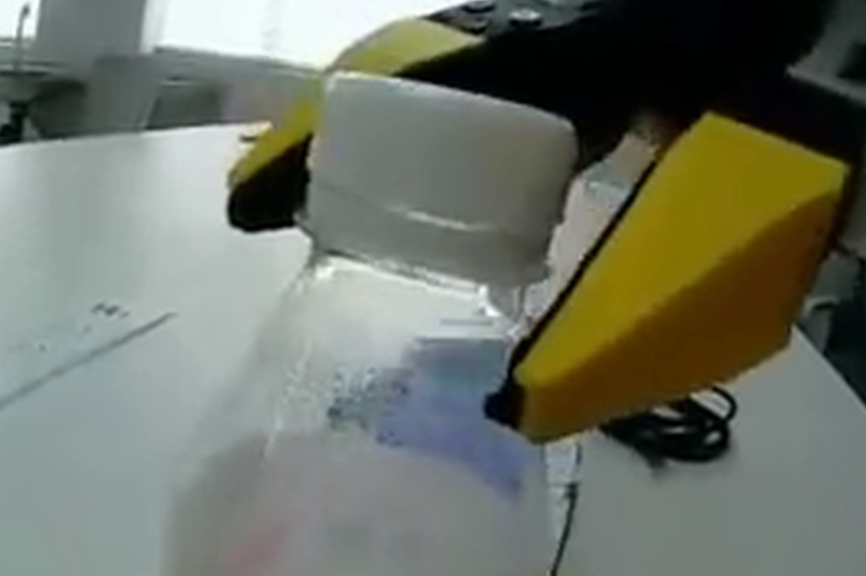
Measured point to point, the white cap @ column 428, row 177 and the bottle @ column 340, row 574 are 4.5 centimetres apart.
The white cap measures 1.9 centimetres across.
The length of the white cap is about 2.8 centimetres.
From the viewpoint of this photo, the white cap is 6.9 centimetres away.
